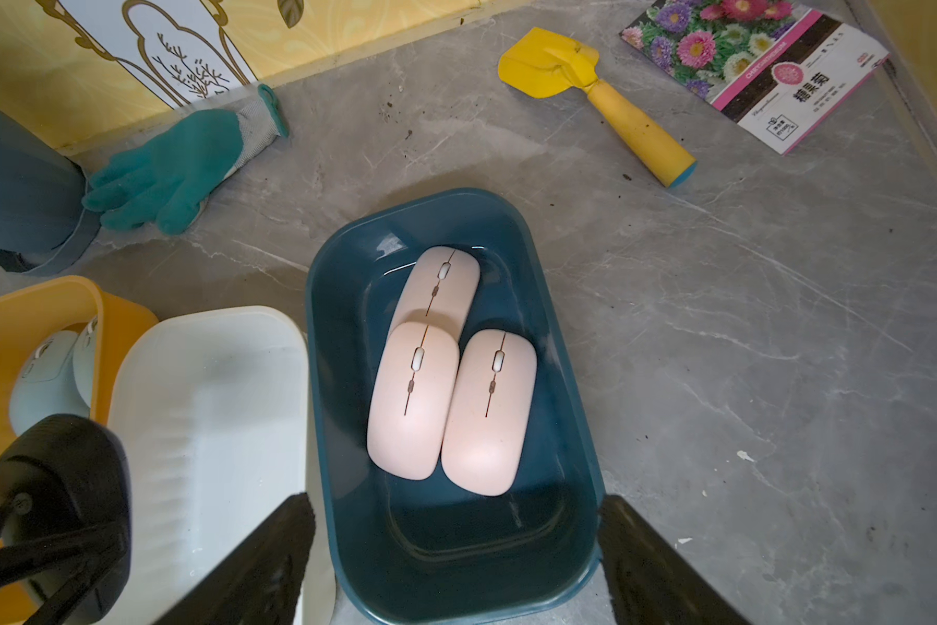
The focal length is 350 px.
can u tell if the yellow trowel at (633,122) is left or right of gripper
Options: right | left
right
left or right of the gripper, the green glove at (174,167)?
Options: right | left
left
The yellow trowel at (633,122) — how far ahead of the fingertips along the approach axis?
Options: 10 inches | 6 inches
10 inches
distance gripper fingertips→the seed packet at (753,69)?
Options: 16 inches | 11 inches
16 inches
What's the depth to the green glove at (174,167)?
Options: 15 inches | 25 inches | 8 inches
15 inches
Is the green glove at (174,167) higher or lower than the gripper's aim point in the wrist camera, and by what distance?
Options: 2 inches up | 2 inches down
2 inches up
